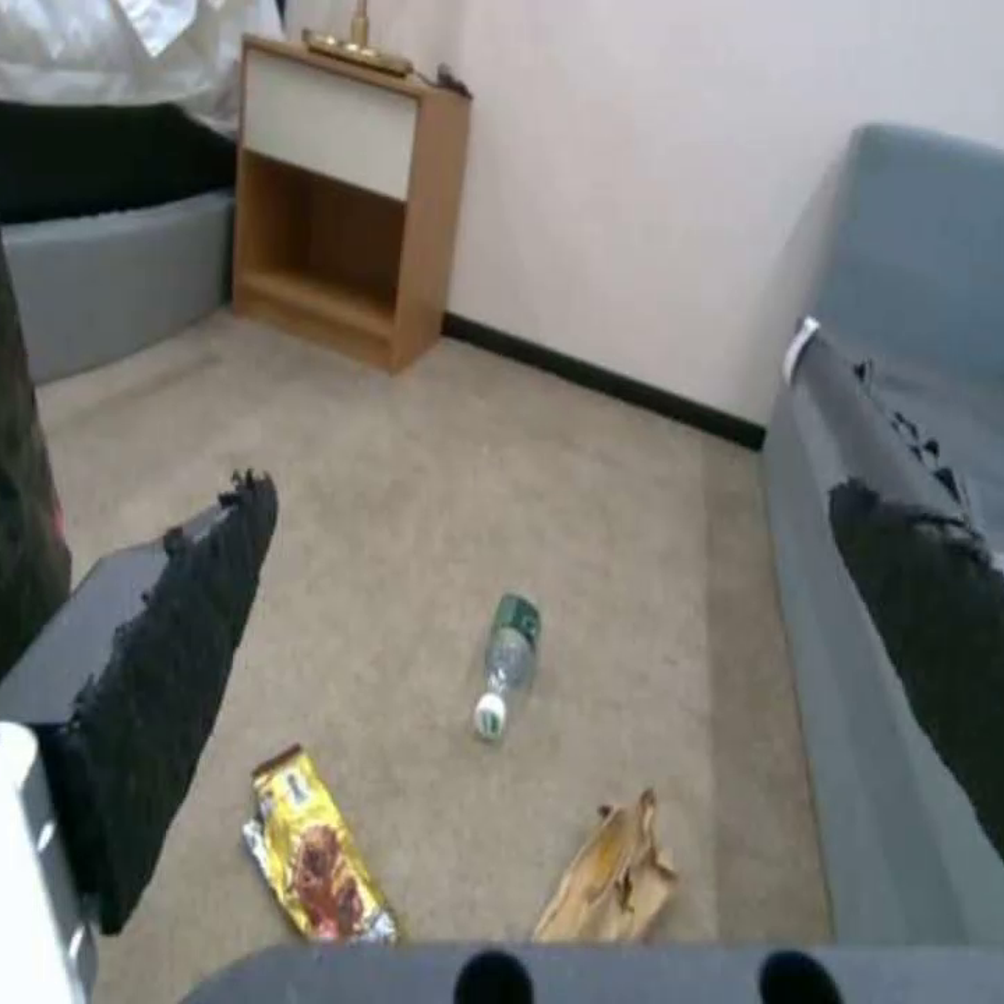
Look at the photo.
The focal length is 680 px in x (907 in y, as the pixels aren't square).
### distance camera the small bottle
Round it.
78 centimeters

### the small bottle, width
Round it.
6 centimeters

